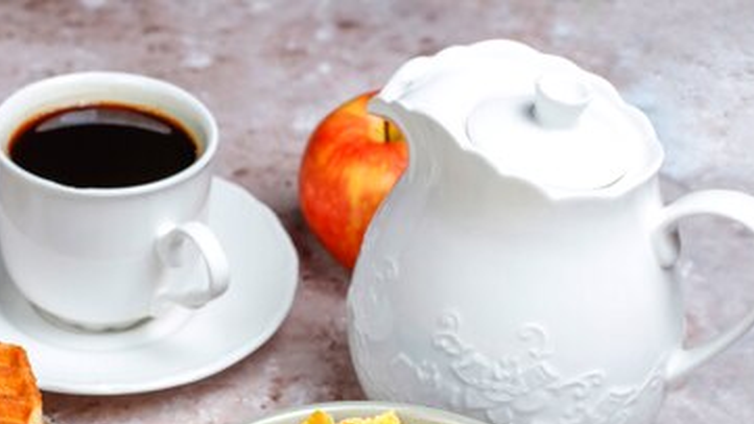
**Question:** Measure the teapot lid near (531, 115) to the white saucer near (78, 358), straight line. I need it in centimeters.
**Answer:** ~20.7 cm

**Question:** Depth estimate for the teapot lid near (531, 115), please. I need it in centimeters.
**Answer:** ~82.4 cm

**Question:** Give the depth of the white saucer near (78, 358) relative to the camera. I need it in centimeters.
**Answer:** ~93.6 cm

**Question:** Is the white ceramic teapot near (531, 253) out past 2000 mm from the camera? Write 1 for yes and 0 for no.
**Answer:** 0

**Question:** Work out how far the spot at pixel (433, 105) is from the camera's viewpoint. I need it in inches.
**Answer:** ~32.6 in

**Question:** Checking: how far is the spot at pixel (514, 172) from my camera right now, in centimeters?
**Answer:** ~81.0 cm

